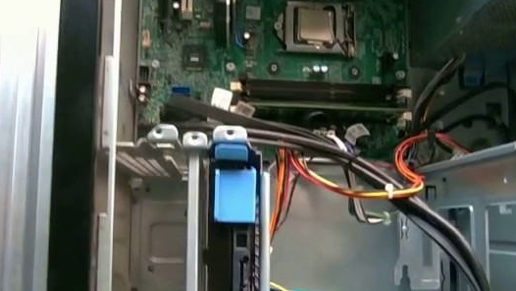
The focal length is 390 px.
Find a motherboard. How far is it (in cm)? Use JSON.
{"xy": [297, 33], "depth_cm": 35.6}
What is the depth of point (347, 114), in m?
0.334
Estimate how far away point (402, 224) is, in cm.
31.3
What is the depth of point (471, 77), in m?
0.378
